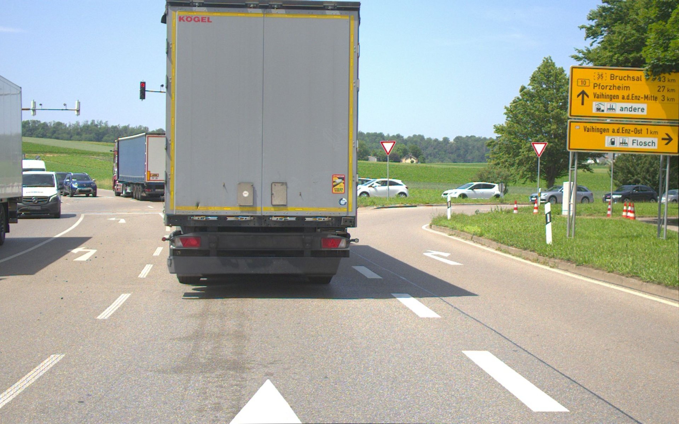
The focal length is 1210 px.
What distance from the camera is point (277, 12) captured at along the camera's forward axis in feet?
51.2

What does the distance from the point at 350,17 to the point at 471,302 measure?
409 cm

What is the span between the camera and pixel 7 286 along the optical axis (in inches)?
690

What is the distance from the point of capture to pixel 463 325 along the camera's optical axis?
13440mm

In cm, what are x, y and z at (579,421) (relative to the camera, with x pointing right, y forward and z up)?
(159, 798, -140)

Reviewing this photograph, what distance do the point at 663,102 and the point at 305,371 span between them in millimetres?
21086

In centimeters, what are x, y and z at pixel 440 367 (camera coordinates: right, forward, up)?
(88, 1033, -135)

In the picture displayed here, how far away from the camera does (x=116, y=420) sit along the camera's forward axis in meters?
7.89

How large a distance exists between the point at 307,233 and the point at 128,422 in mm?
10461

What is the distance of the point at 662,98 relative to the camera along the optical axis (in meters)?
29.1

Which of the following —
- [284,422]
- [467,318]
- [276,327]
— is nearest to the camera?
[284,422]

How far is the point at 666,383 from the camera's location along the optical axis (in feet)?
31.7

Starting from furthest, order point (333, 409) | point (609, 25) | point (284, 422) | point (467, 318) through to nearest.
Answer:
point (609, 25) → point (467, 318) → point (333, 409) → point (284, 422)

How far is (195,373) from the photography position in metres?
9.90

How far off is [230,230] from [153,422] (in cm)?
1059

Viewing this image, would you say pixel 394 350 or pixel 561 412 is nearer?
pixel 561 412

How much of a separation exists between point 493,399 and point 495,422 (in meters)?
0.92

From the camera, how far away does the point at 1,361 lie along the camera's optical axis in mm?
10336

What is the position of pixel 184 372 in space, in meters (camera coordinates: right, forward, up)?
(-1.28, 10.09, -1.37)

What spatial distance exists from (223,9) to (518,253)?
13912 mm

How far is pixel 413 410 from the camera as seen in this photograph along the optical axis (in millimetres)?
8377

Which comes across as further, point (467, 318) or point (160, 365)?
point (467, 318)

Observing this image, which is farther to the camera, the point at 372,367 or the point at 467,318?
the point at 467,318
